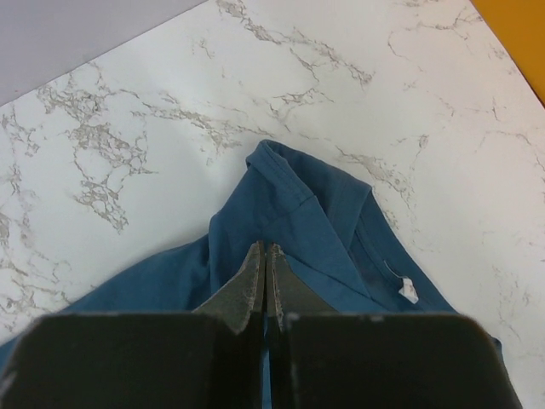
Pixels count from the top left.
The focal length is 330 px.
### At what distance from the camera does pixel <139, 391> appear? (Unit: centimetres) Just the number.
2.9

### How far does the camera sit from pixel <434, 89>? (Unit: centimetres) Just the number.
28.9

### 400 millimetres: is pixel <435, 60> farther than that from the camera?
no

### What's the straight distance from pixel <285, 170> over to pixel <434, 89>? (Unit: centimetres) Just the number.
16.2

